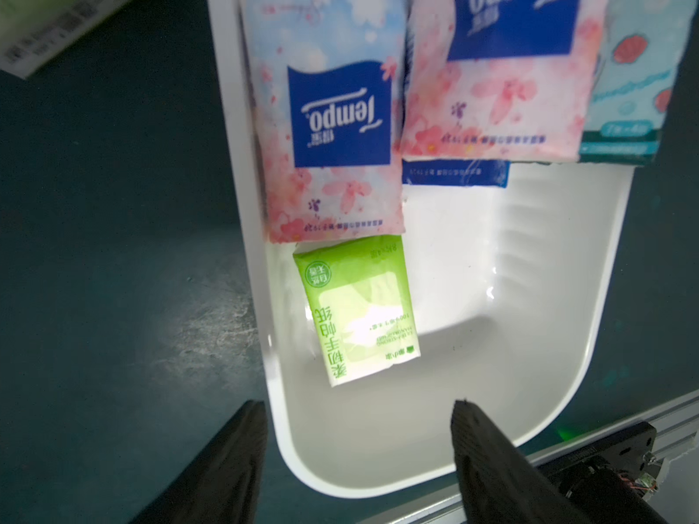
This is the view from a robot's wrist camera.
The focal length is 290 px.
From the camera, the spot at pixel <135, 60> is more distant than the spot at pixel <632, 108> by 3 centimetres.
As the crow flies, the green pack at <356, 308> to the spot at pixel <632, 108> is 12 centimetres.
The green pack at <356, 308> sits 14 centimetres from the camera.
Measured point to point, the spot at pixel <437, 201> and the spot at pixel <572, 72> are 10 centimetres apart.
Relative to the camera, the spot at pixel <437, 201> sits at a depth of 17 centimetres.
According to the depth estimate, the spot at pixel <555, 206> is 15 centimetres from the camera.
